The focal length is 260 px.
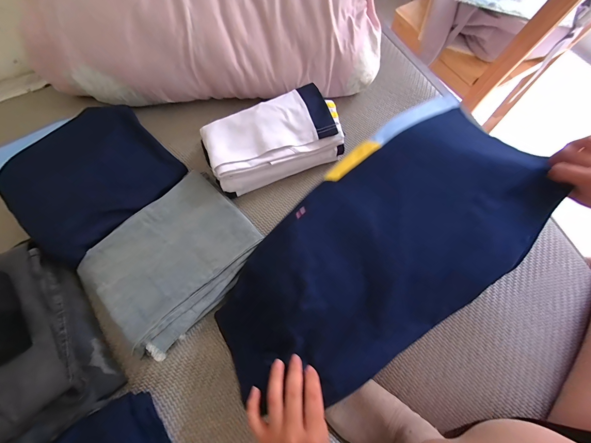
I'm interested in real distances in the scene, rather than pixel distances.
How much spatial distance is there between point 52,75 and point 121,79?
16.7cm

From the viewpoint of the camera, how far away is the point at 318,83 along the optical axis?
558 millimetres

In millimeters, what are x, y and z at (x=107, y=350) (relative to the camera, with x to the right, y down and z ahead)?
(-296, 203, 412)

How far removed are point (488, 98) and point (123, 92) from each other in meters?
1.252

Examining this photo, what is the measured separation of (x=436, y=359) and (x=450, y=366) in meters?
0.024

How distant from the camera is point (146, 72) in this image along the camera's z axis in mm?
514

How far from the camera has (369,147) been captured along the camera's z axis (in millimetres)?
440

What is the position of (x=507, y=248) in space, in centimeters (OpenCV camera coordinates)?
(28.3, 3.6, 34.9)

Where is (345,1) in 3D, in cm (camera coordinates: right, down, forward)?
(9.7, -43.0, 51.0)

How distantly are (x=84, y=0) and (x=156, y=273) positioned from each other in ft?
1.632

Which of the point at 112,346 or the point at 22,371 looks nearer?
the point at 22,371

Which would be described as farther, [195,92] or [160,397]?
[195,92]

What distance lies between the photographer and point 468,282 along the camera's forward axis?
34.5cm

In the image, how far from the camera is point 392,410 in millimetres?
378

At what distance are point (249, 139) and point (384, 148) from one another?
234 millimetres

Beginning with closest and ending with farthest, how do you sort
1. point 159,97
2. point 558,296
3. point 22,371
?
point 22,371
point 558,296
point 159,97

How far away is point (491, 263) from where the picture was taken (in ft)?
1.135

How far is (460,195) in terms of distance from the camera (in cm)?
39.1

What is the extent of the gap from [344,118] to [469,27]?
19.22 inches

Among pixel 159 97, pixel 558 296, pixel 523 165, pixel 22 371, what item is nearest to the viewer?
pixel 22 371

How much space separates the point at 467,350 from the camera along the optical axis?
0.432m

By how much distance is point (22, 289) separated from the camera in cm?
39.5

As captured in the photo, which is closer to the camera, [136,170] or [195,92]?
[136,170]
